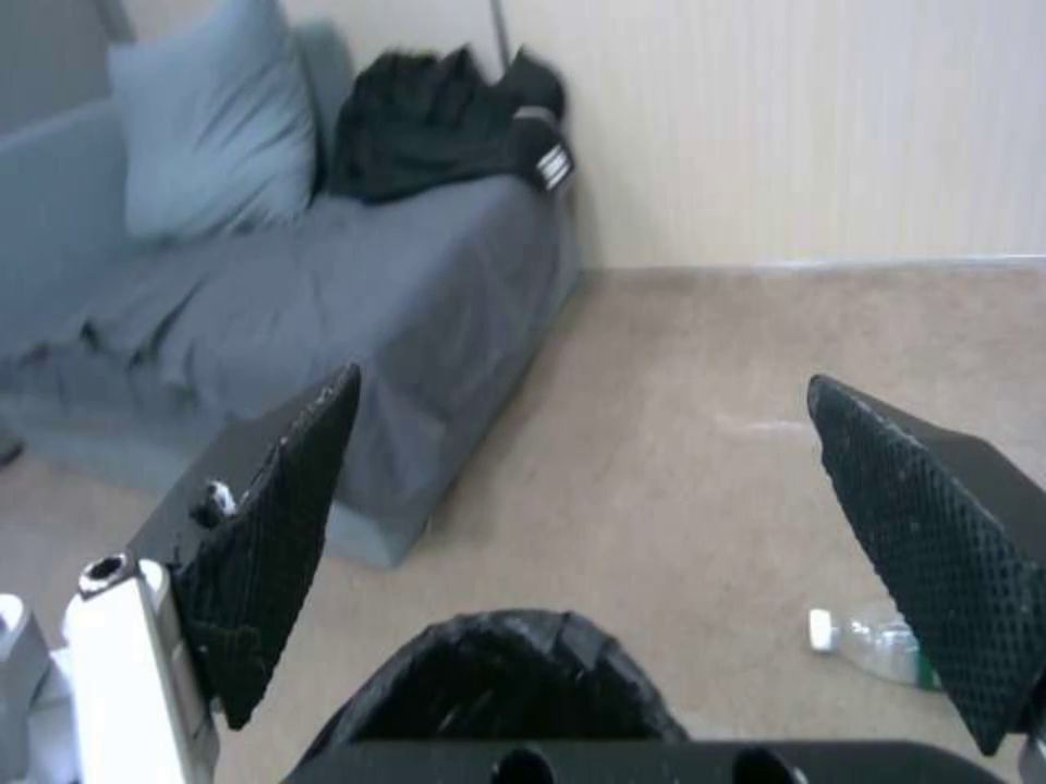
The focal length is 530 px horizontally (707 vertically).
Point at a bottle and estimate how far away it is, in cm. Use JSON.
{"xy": [867, 641], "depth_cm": 52.2}
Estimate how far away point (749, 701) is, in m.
0.53
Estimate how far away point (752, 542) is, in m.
0.66
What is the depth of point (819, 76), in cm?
92.0
